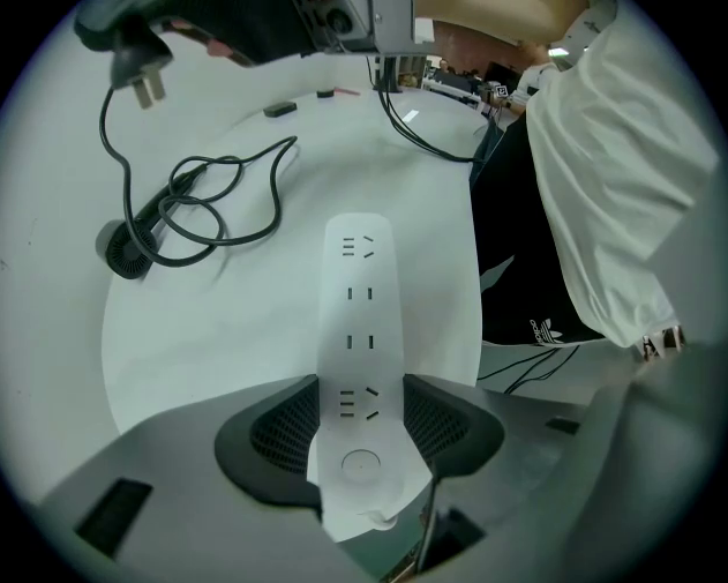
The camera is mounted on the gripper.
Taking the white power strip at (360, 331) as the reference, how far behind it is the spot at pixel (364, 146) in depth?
About 12.0 centimeters

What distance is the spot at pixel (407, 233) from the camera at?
About 16.6 centimeters

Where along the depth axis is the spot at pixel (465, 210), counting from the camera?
About 18.4 centimeters

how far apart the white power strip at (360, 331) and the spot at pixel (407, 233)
About 11.3 centimeters

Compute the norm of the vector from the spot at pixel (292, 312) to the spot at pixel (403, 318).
About 9.0 centimeters

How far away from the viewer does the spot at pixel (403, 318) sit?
About 13.8 centimeters

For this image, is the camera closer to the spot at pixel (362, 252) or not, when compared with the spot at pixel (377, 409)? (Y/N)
N

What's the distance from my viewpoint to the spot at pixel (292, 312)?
About 13.6 centimeters

